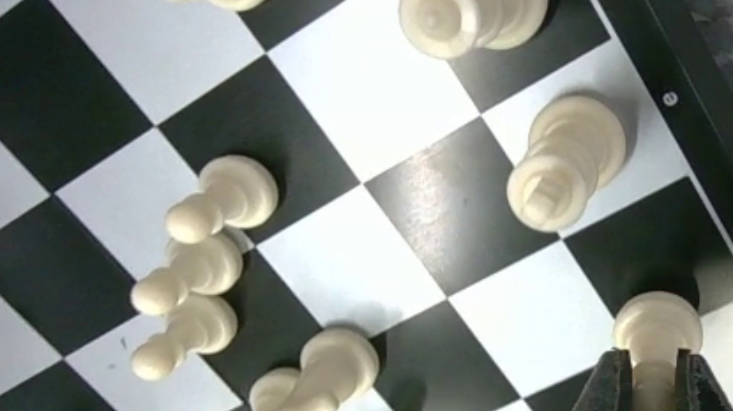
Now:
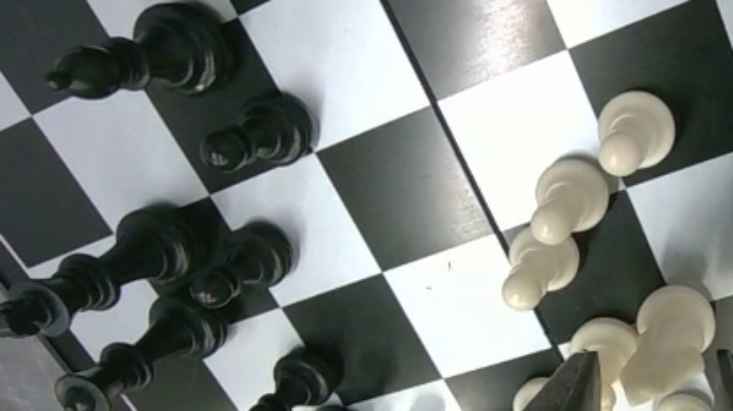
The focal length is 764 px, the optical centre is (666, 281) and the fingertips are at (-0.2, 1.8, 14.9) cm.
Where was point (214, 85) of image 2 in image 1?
out of view
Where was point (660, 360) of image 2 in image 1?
[305, 405]
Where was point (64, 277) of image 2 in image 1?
out of view
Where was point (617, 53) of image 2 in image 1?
[203, 123]
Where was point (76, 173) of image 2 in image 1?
out of view
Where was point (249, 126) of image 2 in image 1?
out of view
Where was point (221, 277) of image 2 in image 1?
out of view
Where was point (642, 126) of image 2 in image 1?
[226, 188]
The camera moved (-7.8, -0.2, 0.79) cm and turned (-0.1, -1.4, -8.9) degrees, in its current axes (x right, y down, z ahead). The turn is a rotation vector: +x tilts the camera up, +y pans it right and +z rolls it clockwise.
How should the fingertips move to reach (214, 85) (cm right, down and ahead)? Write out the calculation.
Match in image 1: out of view, so can't triangulate
Estimated depth ~ 16.4 cm
Right of the camera = (x - centre x) * depth / focal length = (214 - 666) * 16.4 / 764 = -9.7 cm
Down from the camera = (y - centre y) * depth / focal length = (85 - 281) * 16.4 / 764 = -4.2 cm
From the fingertips = (right, down, depth) - fingertips = (-9.7, -4.2, 16.4) - (-0.2, 1.8, 14.9) = (-9.5, -6.0, 1.5) cm
Between the fingers? no
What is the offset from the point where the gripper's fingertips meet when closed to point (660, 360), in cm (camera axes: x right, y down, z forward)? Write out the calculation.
Match in image 1: (305, 405)
Lens distortion: small
With the camera's turn undone = (305, 405) rotated by (0.1, 1.4, 8.9) degrees = (313, 347)
Shift in x = 313 - 660 = -347 px
Pixels from centre = 313 - 666 = -353 px
Depth = (focal length * move right - pixels from centre * move ahead) / shift = (764 * (-7.8) - (-353) * 0.79) / (-347) = (-5959.2 - (-278.87)) / (-347) = -5680.33 / (-347) = 16.4 cm
Right of the camera = (x - centre x) * depth / focal length = (660 - 666) * 16.4 / 764 = -0.1 cm
Down from the camera = (y - centre y) * depth / focal length = (360 - 281) * 16.4 / 764 = 1.7 cm
From the fingertips = (right, down, depth) - fingertips = (-0.1, 1.7, 16.4) - (-0.2, 1.8, 14.9) = (0.1, -0.1, 1.5) cm
Between the fingers? maybe
